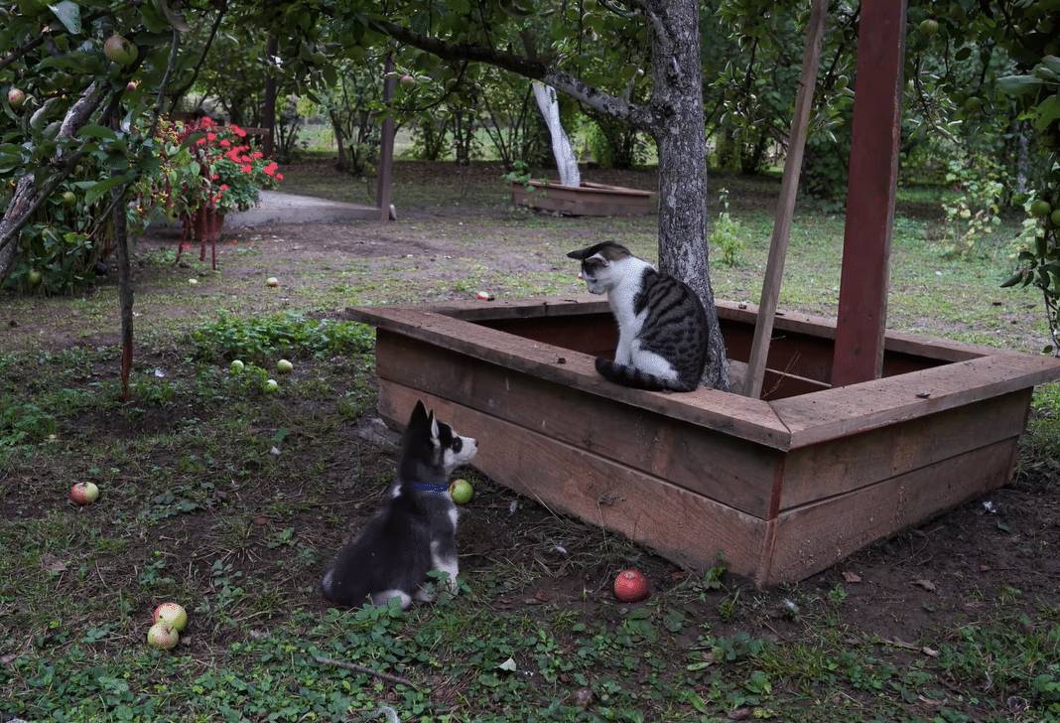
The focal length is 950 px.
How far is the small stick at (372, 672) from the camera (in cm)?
285.9
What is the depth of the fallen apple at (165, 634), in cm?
302.1
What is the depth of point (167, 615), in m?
3.09
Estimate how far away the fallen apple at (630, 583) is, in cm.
331.8
